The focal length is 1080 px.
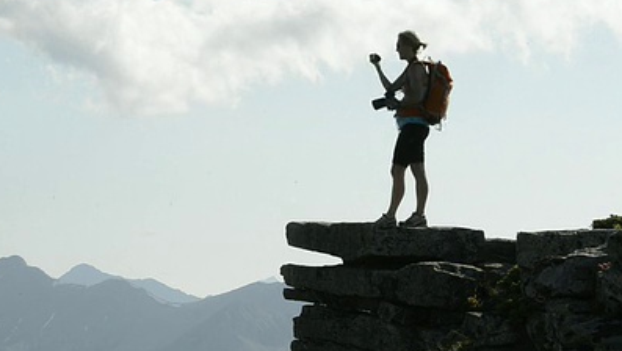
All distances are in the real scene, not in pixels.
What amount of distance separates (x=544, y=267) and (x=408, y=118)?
9.17 m

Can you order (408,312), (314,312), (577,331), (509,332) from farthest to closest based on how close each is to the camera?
1. (314,312)
2. (408,312)
3. (509,332)
4. (577,331)

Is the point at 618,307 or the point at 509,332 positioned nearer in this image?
the point at 618,307

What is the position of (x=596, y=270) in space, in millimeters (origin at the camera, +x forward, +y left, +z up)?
(11216, -2970, -987)

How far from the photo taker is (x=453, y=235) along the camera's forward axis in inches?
827

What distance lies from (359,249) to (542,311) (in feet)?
21.6

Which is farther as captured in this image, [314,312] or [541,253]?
[314,312]

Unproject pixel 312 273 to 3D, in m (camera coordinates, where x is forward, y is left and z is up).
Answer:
(23.59, -0.04, -2.15)

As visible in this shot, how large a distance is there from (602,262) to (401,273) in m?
8.77

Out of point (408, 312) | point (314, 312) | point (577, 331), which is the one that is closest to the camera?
point (577, 331)

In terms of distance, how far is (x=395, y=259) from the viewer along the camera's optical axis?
21.5 m

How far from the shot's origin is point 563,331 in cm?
1048

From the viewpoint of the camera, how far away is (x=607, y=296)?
10315 millimetres

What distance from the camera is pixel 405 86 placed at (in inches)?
824

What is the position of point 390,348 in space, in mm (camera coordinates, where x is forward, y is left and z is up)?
(20179, -1502, -3248)

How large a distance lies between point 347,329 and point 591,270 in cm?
1135

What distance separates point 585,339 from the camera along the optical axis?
10224 millimetres

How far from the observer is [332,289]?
22.5 m

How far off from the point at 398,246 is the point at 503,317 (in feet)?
15.3

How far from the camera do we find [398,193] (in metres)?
21.4

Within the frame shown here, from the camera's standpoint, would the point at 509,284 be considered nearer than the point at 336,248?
Yes

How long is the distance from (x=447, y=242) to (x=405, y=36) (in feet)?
13.3

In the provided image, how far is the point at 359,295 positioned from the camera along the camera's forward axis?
845 inches
